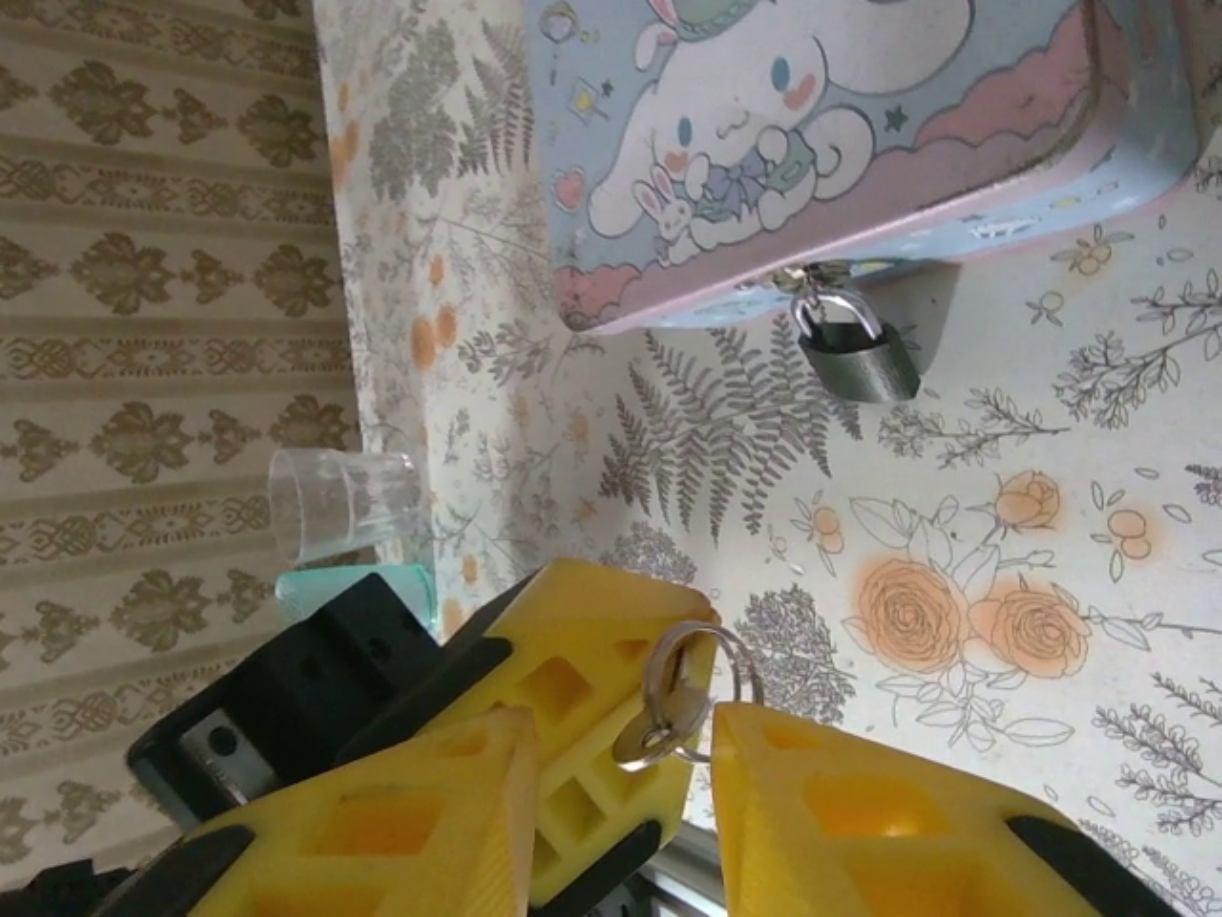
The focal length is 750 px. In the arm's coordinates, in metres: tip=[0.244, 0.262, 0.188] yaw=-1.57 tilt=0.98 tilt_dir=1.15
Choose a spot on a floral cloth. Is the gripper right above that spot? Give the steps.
Floral cloth: at (1070, 478)
Spot straight below the gripper: (1146, 548)
Offset right in the picture ≈ -0.019 m
Offset up in the picture ≈ 0.017 m
Picture right, in the arm's axes = (cos(yaw), sin(yaw)) = (cos(-1.57), sin(-1.57)) = (0.001, -1.000)
Picture up, in the arm's axes = (-sin(yaw), cos(yaw)) = (1.000, 0.001)
Move = offset right · picture right + offset up · picture up = -0.019 · (0.001, -1.000) + 0.017 · (1.000, 0.001) = (0.017, 0.019) m
New position = tip + move = (0.244, 0.262) + (0.017, 0.019) = (0.261, 0.281) m
Distance to move = √(0.017² + 0.019²) = 0.025 m
Lined up (within 0.02 m)? 0.025 ≥ 0.02, so no
